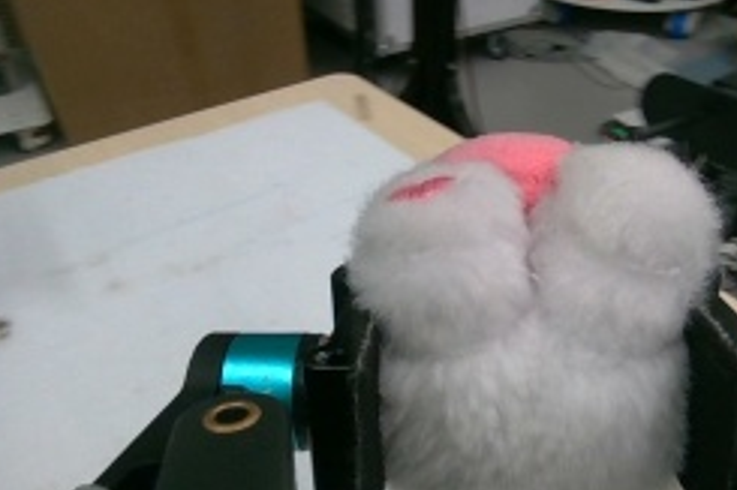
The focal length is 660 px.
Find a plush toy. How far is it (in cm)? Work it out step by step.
Location: (533, 356)
Edge pixels: (380, 326), (688, 357)
Apparent size = sqrt((688 - 380)^2 + (357 - 326)^2) = 310 px
Physical size: about 4.2 cm
Distance from the camera = focal length * physical size / apparent size = 660 * 4.2 / 310 = 8.9 cm
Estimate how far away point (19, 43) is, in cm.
204.0
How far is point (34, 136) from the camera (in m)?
1.826
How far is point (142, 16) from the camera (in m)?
1.751
